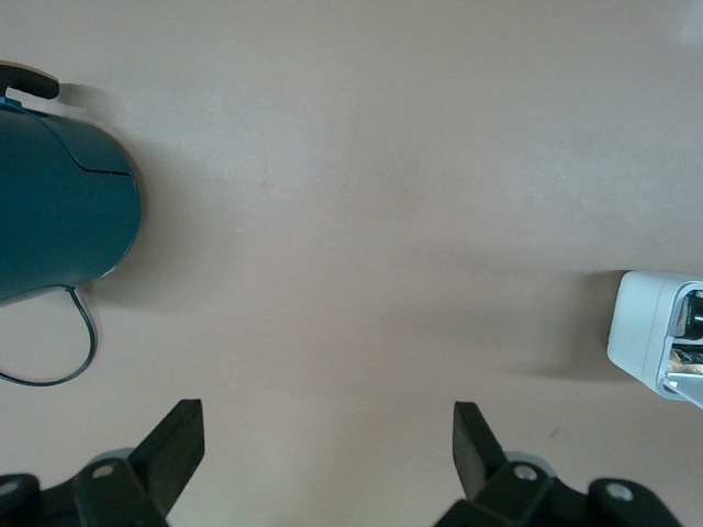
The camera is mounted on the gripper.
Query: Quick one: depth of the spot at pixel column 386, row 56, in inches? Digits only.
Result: 22.4
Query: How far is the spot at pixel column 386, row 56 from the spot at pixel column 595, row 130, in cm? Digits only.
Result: 30.8
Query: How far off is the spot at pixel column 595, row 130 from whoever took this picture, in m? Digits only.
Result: 0.587
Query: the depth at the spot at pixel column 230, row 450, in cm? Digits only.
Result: 66.3
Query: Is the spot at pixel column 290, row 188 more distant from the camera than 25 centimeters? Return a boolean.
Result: True
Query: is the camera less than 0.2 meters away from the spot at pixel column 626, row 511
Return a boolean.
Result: True
